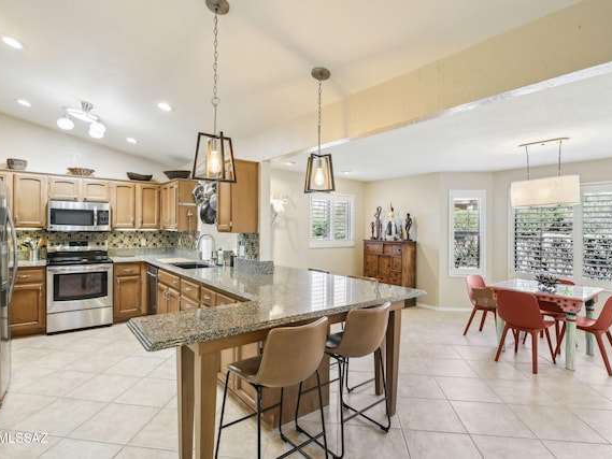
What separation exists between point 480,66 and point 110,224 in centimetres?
504

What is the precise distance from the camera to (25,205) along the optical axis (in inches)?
171

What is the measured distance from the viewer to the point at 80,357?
349cm

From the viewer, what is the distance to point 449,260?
19.3ft

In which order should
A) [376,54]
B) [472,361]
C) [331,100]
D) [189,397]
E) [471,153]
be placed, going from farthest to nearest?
[471,153] > [472,361] > [331,100] > [376,54] > [189,397]

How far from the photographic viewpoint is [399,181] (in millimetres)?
6501

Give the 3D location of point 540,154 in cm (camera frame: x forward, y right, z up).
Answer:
(442, 306, 98)

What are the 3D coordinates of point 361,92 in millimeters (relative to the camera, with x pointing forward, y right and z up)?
(2662, 443, 1089)

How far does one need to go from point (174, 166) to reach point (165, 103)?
248cm

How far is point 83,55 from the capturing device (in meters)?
2.73

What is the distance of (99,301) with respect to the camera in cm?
450

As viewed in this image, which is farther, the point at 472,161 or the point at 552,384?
the point at 472,161

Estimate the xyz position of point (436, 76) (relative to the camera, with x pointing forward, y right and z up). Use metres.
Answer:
(2.17, 0.84, 0.99)

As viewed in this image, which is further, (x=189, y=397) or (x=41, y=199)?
(x=41, y=199)

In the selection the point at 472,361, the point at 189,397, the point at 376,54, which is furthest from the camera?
the point at 472,361

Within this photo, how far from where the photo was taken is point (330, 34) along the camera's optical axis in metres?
2.07

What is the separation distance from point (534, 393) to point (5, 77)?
5.95 meters

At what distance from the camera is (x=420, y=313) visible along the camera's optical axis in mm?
5636

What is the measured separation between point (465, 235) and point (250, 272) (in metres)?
4.10

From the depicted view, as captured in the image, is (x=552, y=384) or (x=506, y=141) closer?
(x=552, y=384)

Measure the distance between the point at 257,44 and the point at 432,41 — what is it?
1.14m

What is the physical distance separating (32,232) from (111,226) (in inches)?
40.4

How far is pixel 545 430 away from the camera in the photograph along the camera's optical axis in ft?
7.85
